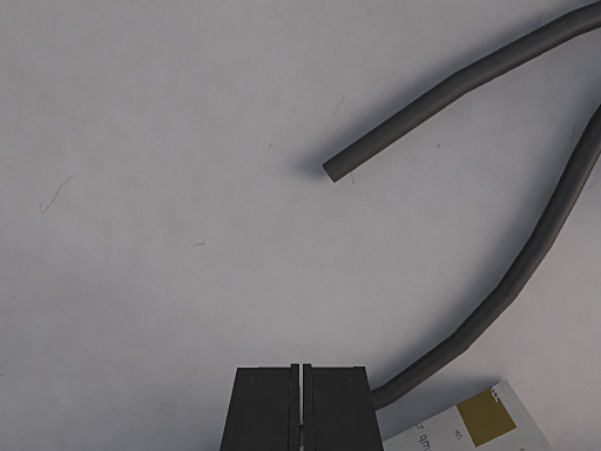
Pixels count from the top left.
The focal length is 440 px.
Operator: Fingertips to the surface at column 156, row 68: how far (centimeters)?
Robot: about 8.1cm
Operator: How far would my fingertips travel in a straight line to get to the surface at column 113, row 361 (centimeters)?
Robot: about 6.7cm
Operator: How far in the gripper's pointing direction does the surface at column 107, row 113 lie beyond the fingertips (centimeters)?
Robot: about 3.3cm
